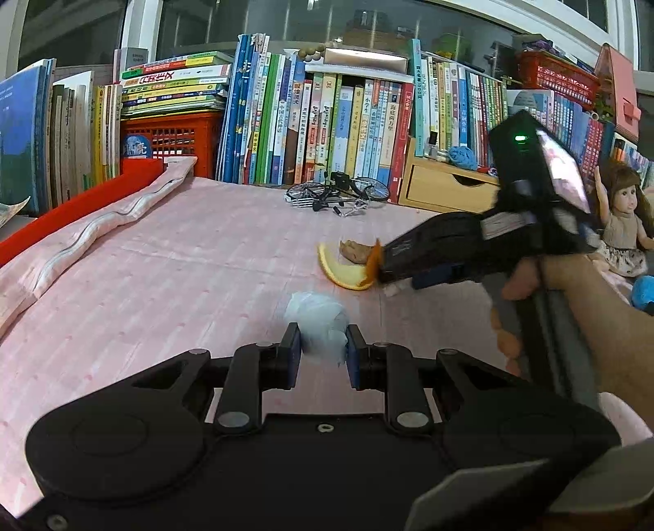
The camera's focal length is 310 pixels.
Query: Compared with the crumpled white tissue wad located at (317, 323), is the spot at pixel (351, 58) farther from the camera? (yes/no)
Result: yes
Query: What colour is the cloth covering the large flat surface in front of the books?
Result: The cloth is pale pink.
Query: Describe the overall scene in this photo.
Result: A black gripper reaches over a quilted surface towards a crumpled pale wad, while a hand on the right holds another black gripper-like device with a lit screen. Behind them, rows of books, baskets and a doll are lined up in front of a window.
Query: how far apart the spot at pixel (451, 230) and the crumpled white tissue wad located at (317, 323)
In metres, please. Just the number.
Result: 0.094
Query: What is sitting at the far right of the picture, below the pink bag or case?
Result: It is a doll with long brown hair.
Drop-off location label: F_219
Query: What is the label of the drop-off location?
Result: F_219
